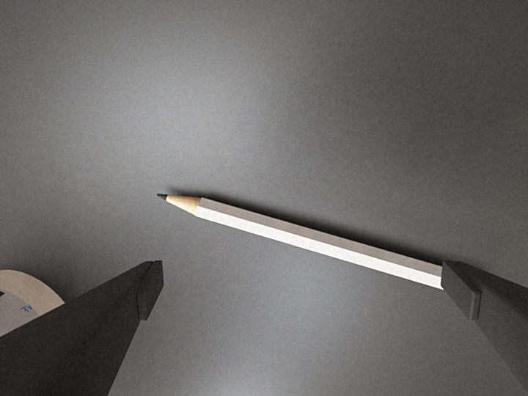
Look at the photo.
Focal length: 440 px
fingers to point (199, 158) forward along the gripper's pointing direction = 0.062 m
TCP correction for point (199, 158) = 0.037 m left, 0.021 m up
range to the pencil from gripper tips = 0.045 m
